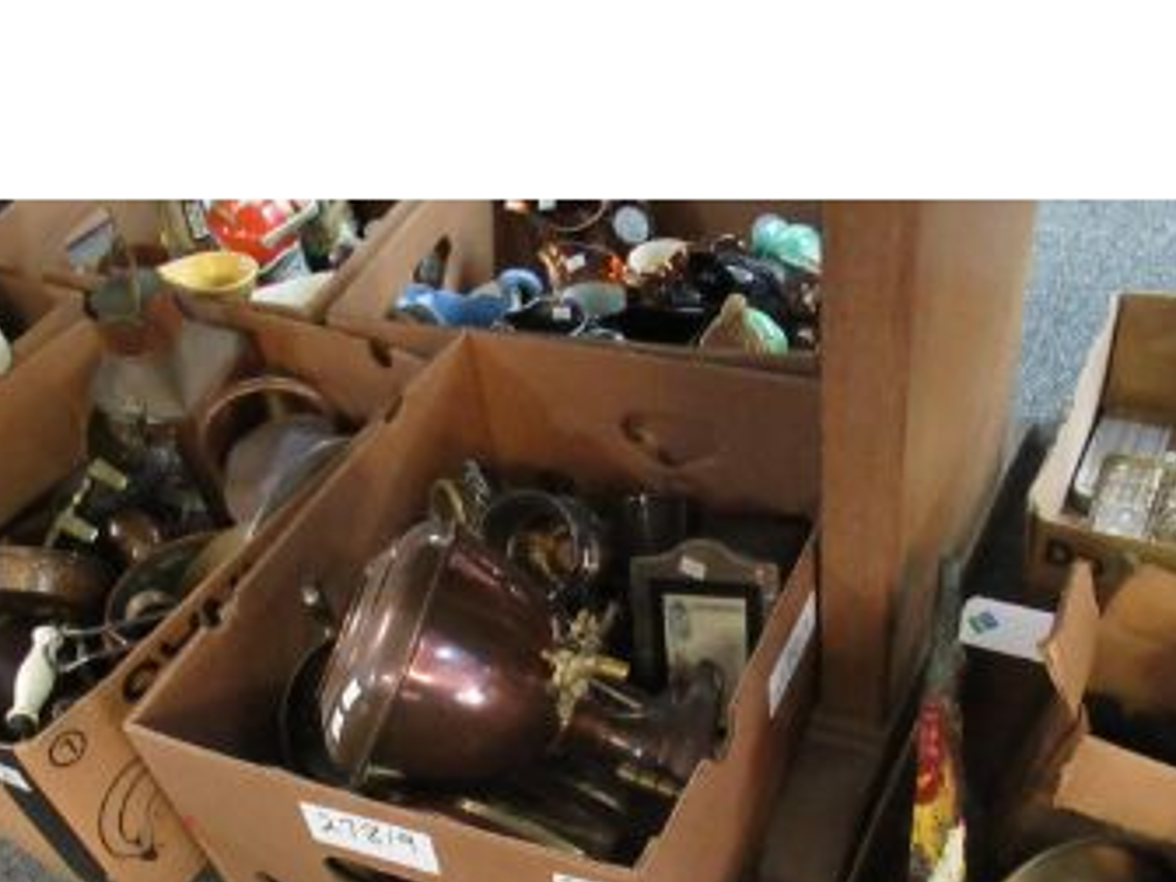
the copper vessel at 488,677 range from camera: 129 centimetres
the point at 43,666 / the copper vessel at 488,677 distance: 40 centimetres
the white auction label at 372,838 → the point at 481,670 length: 15 centimetres
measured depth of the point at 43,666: 146 centimetres
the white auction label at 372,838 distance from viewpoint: 133 centimetres
